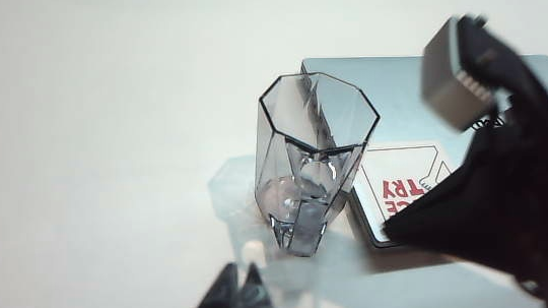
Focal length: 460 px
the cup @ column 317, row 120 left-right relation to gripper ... right
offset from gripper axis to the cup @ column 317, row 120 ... right: 1 inch; down: 4 inches
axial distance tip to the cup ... 9 inches
